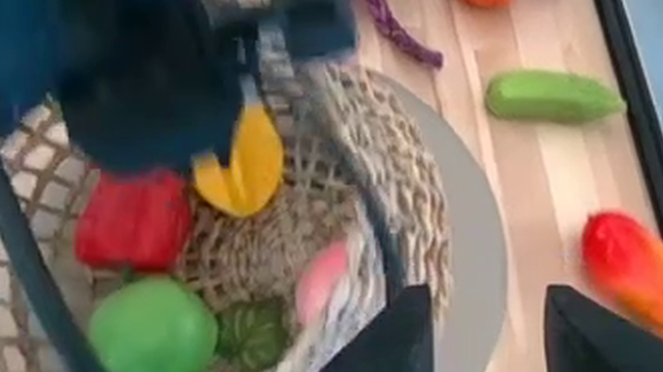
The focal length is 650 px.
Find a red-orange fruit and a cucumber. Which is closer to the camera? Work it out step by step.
Red-orange fruit: at (639, 268), depth ≈ 53.3 cm
Cucumber: at (555, 97), depth ≈ 59.9 cm
Depths: 53.3 < 59.9
Closer to the camera: red-orange fruit
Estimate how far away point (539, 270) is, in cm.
56.9
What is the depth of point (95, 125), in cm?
23.7
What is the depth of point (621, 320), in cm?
9.0
